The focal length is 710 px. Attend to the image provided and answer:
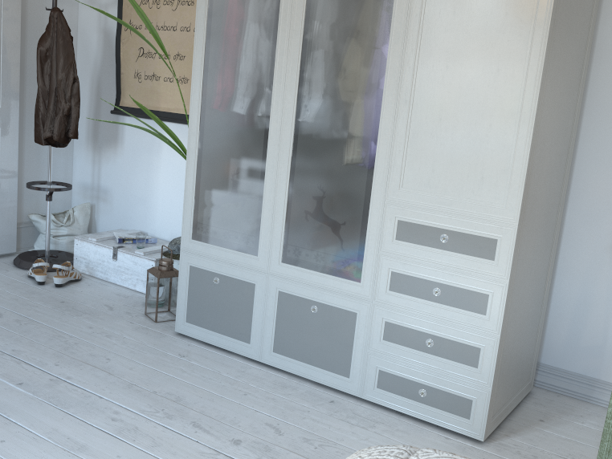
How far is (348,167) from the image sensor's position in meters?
5.33

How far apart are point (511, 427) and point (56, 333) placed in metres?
1.91

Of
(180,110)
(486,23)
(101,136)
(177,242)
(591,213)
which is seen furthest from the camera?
(101,136)

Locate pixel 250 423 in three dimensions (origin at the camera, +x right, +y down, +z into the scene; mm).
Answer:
(-193, 669, 2454)

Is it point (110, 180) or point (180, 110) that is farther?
point (110, 180)

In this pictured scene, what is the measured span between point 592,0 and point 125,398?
2.21m

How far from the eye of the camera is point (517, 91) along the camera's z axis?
2290 millimetres

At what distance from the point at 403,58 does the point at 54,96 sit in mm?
2184

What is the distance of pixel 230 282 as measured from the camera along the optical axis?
3011mm

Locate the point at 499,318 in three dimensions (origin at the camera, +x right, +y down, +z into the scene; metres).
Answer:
(0.64, 0.30, 2.40)

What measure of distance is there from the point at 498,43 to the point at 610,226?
1.02m

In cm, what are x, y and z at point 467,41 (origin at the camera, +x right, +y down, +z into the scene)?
(53, -62, 235)

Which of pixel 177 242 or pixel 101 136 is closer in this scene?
pixel 177 242

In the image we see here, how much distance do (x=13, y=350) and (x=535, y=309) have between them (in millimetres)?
2077

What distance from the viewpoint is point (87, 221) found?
441 centimetres

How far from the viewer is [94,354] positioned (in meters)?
2.89

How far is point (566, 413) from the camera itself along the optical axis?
2820mm

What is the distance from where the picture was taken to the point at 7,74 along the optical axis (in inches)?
155

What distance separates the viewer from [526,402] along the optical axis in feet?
9.47

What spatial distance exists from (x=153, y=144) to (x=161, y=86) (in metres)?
0.35

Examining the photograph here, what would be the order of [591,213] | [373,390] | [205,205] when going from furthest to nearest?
1. [205,205]
2. [591,213]
3. [373,390]

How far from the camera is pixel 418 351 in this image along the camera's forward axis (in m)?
2.58

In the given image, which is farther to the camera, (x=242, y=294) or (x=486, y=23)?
(x=242, y=294)
